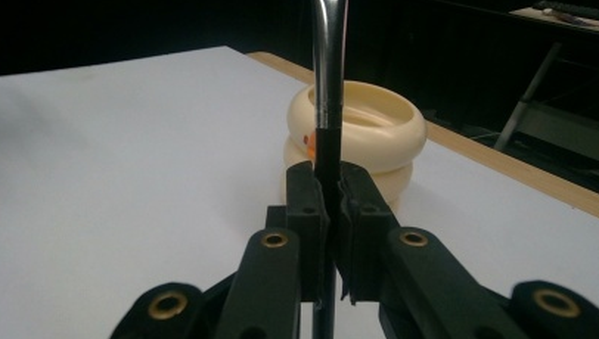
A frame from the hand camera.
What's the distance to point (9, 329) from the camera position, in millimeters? 176 millimeters or so.
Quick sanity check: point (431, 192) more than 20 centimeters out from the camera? yes
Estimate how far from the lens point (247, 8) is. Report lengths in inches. Looks like 49.9 inches.
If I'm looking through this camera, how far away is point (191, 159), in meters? Around 0.322 meters.
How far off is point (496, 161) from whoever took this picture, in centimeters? The depth is 43.0 centimeters.
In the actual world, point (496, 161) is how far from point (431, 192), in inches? Somewhere around 6.7 inches.
